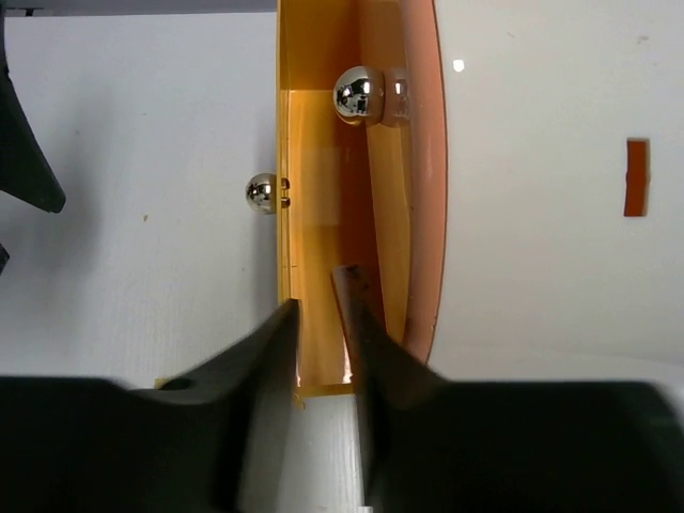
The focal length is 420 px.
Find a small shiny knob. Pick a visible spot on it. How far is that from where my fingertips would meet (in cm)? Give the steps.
Where the fingertips would meet: at (324, 309), depth ≈ 14.9 cm
Small shiny knob: at (359, 88), depth ≈ 15.6 cm
Ahead = object depth − fingertip depth = 15.6 − 14.9 = 0.7 cm
Right of the fingertips ≈ 1.3 cm
Down from the fingertips ≈ -8.2 cm
Total distance = √(ahead² + right² + down²) = √(0.7² + 1.3² + (-8.2)²) = 8.3 cm
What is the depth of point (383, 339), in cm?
10.4
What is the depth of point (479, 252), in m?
0.12
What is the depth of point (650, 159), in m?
0.12
